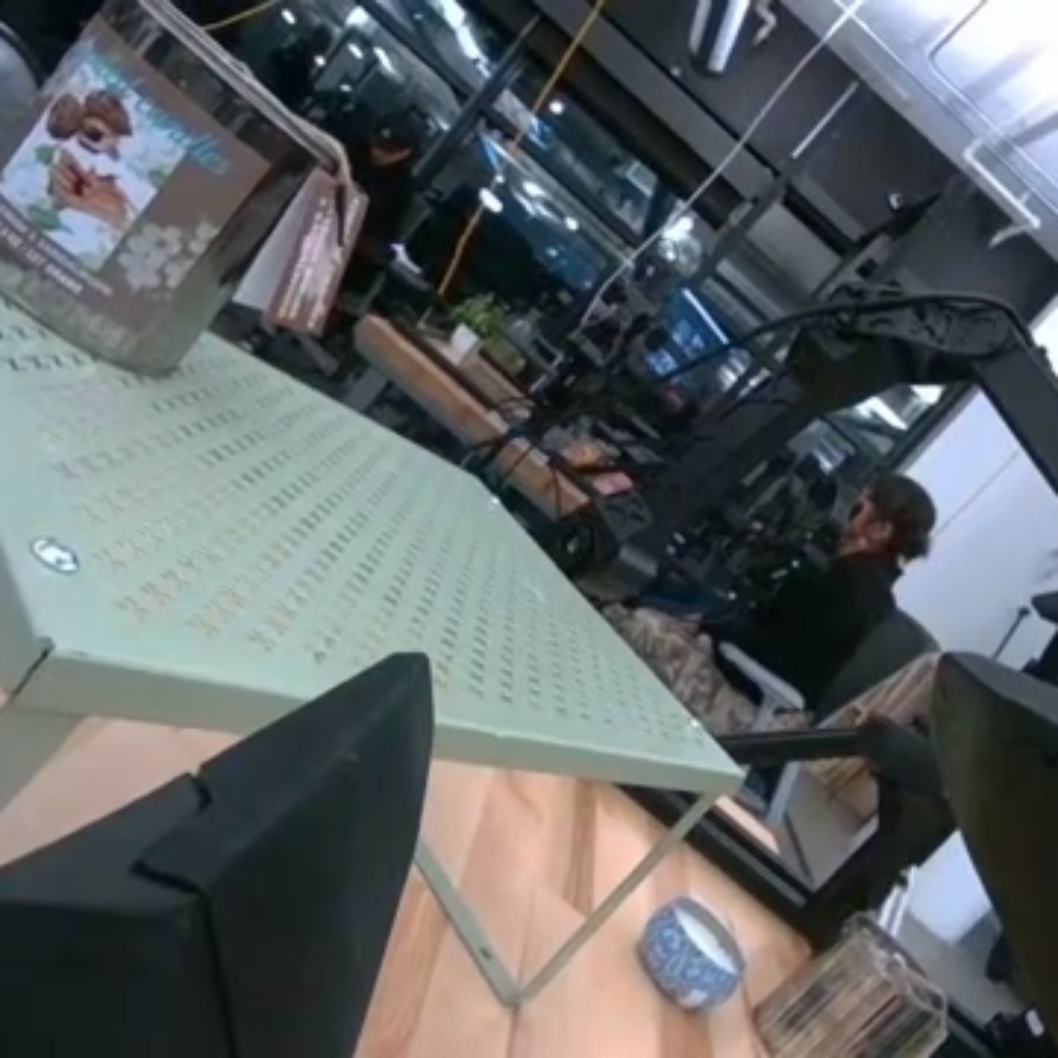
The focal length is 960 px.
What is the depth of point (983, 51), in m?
3.804
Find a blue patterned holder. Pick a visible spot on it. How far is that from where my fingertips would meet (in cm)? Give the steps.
Where the fingertips would meet: at (691, 706), depth ≈ 11.0 cm
Blue patterned holder: at (692, 953), depth ≈ 58.1 cm
Forward = object depth − fingertip depth = 58.1 − 11.0 = 47.1 cm
Right of the fingertips ≈ 4.4 cm
Down from the fingertips ≈ 23.4 cm
Straight-line distance = √(forward² + right² + down²) = √(47.1² + 4.4² + 23.4²) = 52.8 cm
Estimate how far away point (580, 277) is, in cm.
380.8
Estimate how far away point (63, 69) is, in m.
0.288
